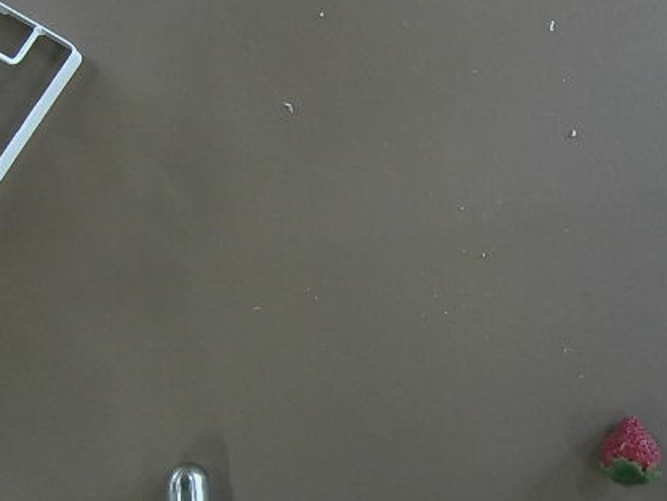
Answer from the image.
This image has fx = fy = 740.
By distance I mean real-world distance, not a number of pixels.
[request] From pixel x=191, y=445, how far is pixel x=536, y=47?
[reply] 31.8 cm
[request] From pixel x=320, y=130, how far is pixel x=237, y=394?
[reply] 16.3 cm
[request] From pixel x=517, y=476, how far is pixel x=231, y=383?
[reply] 17.3 cm
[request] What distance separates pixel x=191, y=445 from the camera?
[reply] 42.9 cm
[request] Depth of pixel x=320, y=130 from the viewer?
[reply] 45.0 cm
